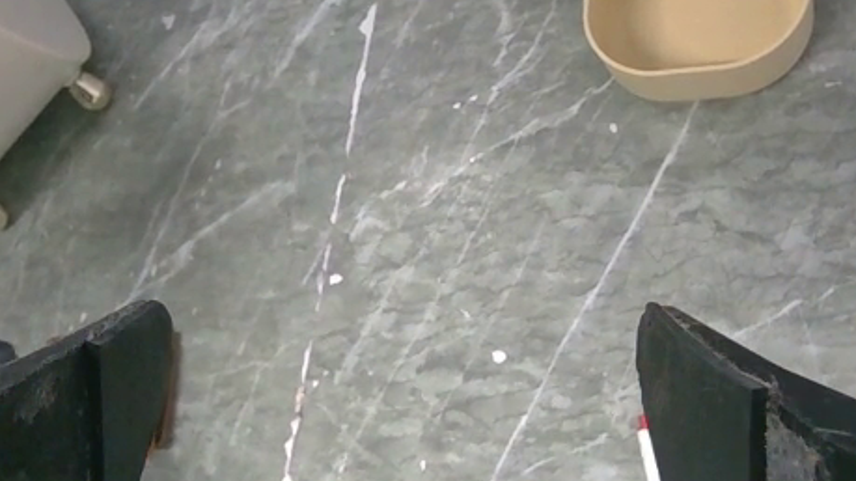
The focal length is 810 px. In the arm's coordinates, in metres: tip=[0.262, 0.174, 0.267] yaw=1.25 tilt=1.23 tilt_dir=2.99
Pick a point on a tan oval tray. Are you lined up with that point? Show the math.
Tan oval tray: at (694, 10)
Where the gripper would land if lowered straight down: (672, 424)
Error right in the picture: about 0.033 m
Error up in the picture: about 0.203 m
Picture right, in the arm's axes = (cos(yaw), sin(yaw)) = (cos(1.25), sin(1.25)) = (0.315, 0.949)
Picture up, in the arm's axes = (-sin(yaw), cos(yaw)) = (-0.949, 0.315)
Move = error right * picture right + error up * picture up = 0.033 * (0.315, 0.949) + 0.203 * (-0.949, 0.315) = (-0.182, 0.095) m
Target = tip + move = (0.262, 0.174) + (-0.182, 0.095) = (0.080, 0.269) m
Distance to move = sqrt((-0.182)^2 + 0.095^2) = 0.205 m
Lined up (within 0.02 m)? 0.205 >= 0.02, so no
